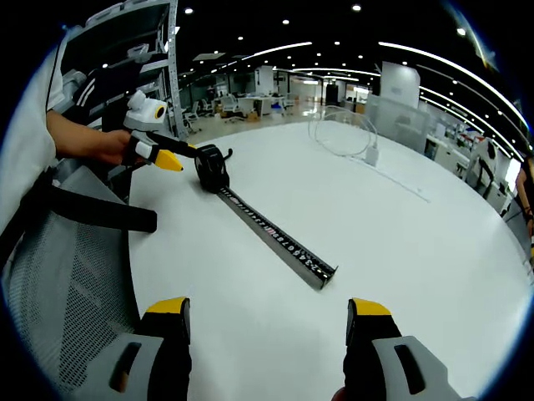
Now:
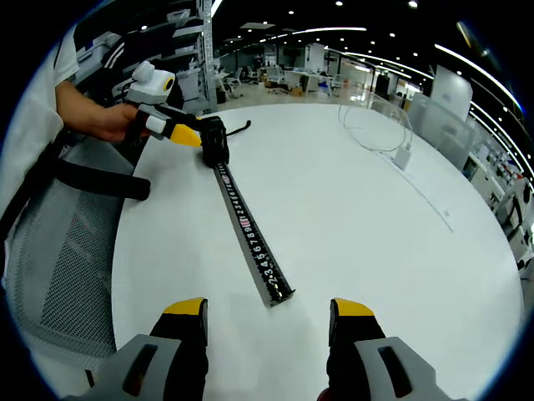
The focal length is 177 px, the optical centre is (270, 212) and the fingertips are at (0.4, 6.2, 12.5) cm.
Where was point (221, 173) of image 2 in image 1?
[227, 196]
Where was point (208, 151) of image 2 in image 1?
[208, 178]
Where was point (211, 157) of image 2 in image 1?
[214, 183]
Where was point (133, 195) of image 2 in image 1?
[140, 227]
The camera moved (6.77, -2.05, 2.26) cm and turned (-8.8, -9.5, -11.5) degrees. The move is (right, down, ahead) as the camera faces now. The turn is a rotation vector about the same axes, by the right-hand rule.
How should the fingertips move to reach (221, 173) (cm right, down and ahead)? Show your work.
In image 1: (227, 196)
Lens distortion: small
Without the rotation = (227, 196) rotated by (8.8, 9.5, 11.5) degrees = (263, 163)
Parallax in x = 263 - 221 = 42 px
Pixels from centre = 263 - 270 = -7 px
Depth = (focal length × move right - pixels from centre × move ahead) / parallax = (177 × 6.77 - (-7) × 2.26) / 42 = (1198.29 - (-15.82)) / 42 = 1214.11 / 42 = 28.9 cm
Right of the camera ≈ -8.4 cm
Down from the camera ≈ -6.7 cm
From the fingertips = (right, down, depth) - fingertips = (-8.4, -6.7, 28.9) - (0.4, 6.2, 12.5) = (-8.8, -12.9, 16.4) cm
Between the fingers? no
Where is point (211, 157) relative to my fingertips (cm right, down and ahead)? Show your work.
In image 1: (214, 183)
Lens distortion: small
Without the rotation = (214, 183) rotated by (8.8, 9.5, 11.5) degrees = (253, 148)
Parallax in x = 253 - 211 = 42 px
Pixels from centre = 253 - 270 = -17 px
Depth = (focal length × move right - pixels from centre × move ahead) / parallax = (177 × 6.77 - (-17) × 2.26) / 42 = (1198.29 - (-38.42)) / 42 = 1236.71 / 42 = 29.4 cm
Right of the camera ≈ -10.6 cm
Down from the camera ≈ -9.9 cm
From the fingertips = (right, down, depth) - fingertips = (-10.6, -9.9, 29.4) - (0.4, 6.2, 12.5) = (-11.0, -16.1, 16.9) cm
Between the fingers? no
